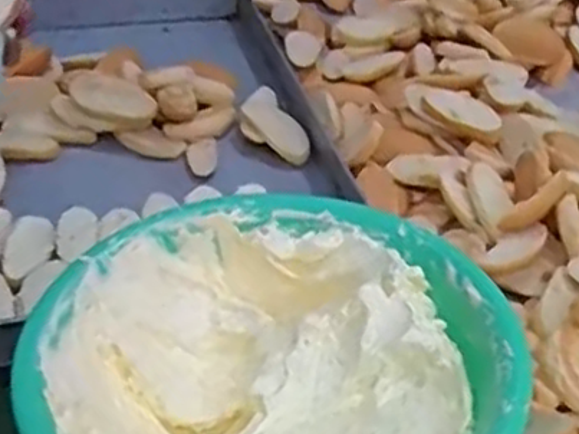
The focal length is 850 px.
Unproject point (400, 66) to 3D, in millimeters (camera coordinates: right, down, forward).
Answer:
(132, -178, 1014)

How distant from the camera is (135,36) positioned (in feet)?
3.69

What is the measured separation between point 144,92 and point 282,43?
233 millimetres

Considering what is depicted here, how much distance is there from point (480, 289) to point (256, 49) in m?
0.57

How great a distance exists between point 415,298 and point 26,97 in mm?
535

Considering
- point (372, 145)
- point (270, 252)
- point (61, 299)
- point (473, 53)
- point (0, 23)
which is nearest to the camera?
point (61, 299)

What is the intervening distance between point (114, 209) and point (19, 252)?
102 mm

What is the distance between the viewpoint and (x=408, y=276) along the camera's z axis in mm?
608

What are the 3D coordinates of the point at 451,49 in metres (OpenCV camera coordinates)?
(0.197, -0.203, 1.028)

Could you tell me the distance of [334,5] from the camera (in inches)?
46.29

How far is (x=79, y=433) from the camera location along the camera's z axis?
0.49 m

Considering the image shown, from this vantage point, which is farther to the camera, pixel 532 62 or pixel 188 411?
pixel 532 62

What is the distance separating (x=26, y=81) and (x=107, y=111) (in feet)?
0.37

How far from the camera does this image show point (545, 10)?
1.12 meters

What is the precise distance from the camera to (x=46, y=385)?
50.3cm

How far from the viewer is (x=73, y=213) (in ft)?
2.64

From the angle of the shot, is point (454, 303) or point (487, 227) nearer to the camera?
point (454, 303)

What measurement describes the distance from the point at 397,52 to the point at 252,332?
52.4cm

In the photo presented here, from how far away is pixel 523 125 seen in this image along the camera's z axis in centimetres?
85.6

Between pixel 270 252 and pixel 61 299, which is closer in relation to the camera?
pixel 61 299

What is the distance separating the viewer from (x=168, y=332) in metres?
0.61

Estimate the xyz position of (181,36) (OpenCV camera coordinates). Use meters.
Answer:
(-0.138, -0.233, 1.137)

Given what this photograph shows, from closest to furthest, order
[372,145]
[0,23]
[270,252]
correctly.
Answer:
[270,252], [0,23], [372,145]
